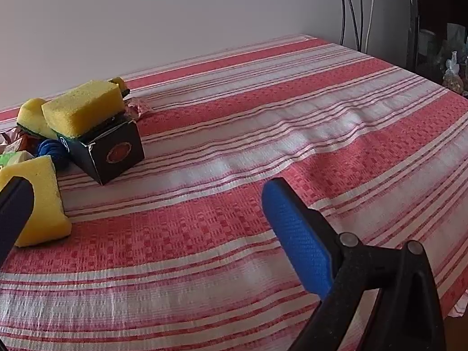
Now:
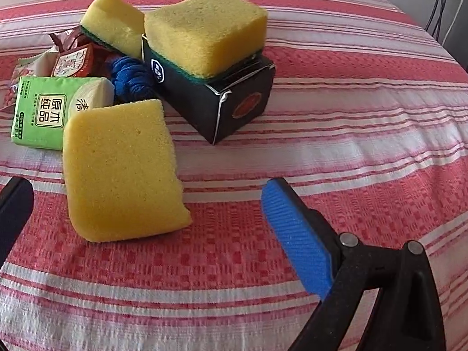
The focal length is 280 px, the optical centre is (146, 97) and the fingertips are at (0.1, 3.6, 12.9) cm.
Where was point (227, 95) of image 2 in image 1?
[92, 146]
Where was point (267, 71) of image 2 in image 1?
[127, 125]
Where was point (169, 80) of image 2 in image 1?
[70, 148]
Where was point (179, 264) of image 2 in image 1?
[70, 257]
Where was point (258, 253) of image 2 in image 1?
[126, 246]
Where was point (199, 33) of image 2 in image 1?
[65, 110]
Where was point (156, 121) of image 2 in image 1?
[46, 167]
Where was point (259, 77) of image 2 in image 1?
[121, 130]
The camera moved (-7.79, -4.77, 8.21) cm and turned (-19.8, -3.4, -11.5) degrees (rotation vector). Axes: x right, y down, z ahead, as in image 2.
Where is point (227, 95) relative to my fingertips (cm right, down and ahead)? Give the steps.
Match in image 1: (92, 146)
Lens distortion: small
Corrected for the turn = (92, 146) rotated by (19.8, 3.4, 11.5) degrees = (110, 39)
Parallax in x = 110 - 227 = -117 px
Pixels from centre = 110 - 146 = -36 px
Depth = (focal length * move right - pixels from centre * move ahead) / parallax = (280 * (-7.79) - (-36) * 8.21) / (-117) = (-2181.2 - (-295.56)) / (-117) = -1885.64 / (-117) = 16.1 cm
Right of the camera = (x - centre x) * depth / focal length = (227 - 146) * 16.1 / 280 = 4.7 cm
Down from the camera = (y - centre y) * depth / focal length = (95 - 97) * 16.1 / 280 = -0.1 cm
Offset = (right, down, depth) - fingertips = (4.7, -0.1, 16.1) - (0.1, 3.6, 12.9) = (4.6, -3.7, 3.2) cm
Between the fingers? no
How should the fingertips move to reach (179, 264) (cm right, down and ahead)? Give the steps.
Match in image 1: (70, 257)
Lens distortion: large, but it has little effect on this depth
Corrected for the turn = (70, 257) rotated by (19.8, 3.4, 11.5) degrees = (77, 131)
Parallax in y = 131 - 264 = -133 px
Pixels from centre = 131 - 97 = 34 px
Depth = (focal length * move down - pixels from centre * move ahead) / parallax = (280 * (-4.77) - 34 * 8.21) / (-133) = (-1335.6 - 279.14) / (-133) = -1614.74 / (-133) = 12.1 cm
Right of the camera: about 1.7 cm
Down from the camera: about 8.4 cm
Offset = (right, down, depth) - fingertips = (1.7, 8.4, 12.1) - (0.1, 3.6, 12.9) = (1.6, 4.8, -0.8) cm
Between the fingers? no
